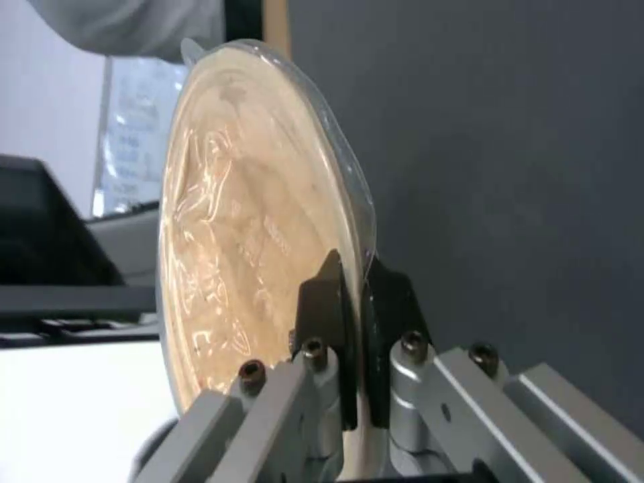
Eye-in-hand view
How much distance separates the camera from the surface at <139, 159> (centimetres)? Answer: 248.3 centimetres
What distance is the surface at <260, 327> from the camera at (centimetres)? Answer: 19.1 centimetres
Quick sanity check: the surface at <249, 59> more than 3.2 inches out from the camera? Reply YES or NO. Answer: YES
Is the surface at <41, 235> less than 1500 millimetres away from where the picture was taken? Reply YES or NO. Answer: YES
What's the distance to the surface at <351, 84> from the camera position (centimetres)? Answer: 29.9 centimetres
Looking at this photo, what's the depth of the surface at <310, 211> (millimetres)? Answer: 161 millimetres
